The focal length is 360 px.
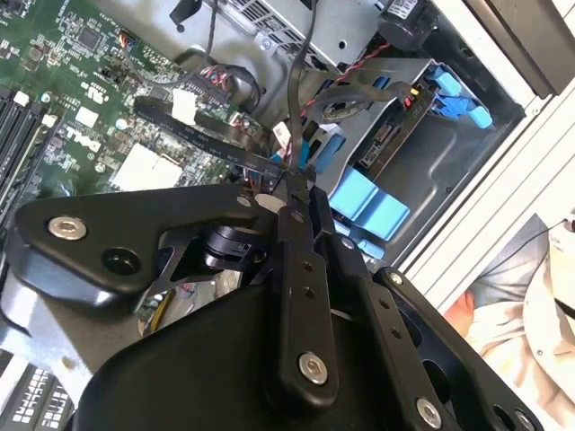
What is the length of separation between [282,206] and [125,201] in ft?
0.181

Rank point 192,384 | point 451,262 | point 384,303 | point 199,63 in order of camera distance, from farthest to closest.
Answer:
point 451,262 > point 199,63 > point 384,303 > point 192,384

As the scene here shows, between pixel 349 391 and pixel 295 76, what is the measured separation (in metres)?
0.199

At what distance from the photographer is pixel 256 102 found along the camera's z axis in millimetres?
306

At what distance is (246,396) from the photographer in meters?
0.062

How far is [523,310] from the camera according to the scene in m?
0.731

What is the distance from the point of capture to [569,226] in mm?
727

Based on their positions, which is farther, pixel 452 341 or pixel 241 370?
pixel 452 341

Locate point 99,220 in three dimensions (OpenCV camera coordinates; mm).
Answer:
(-41, 1, 77)

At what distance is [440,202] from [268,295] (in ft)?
0.594

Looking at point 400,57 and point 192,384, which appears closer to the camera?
point 192,384

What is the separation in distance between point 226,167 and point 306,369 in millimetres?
276

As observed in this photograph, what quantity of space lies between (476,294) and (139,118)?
747 mm

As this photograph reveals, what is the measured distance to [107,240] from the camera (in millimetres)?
73

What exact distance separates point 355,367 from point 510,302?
83.0cm

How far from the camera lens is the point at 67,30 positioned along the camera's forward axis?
0.831ft

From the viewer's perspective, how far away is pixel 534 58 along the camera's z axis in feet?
0.620

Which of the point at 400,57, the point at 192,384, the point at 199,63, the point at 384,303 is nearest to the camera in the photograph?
the point at 192,384

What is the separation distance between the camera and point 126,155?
0.296m

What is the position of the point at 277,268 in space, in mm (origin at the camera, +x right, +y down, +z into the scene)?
(-3, 14, 92)

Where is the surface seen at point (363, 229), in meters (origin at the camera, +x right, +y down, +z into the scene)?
(0.049, 0.009, 0.230)

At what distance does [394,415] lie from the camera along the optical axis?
0.063 metres

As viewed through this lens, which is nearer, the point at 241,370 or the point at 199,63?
the point at 241,370
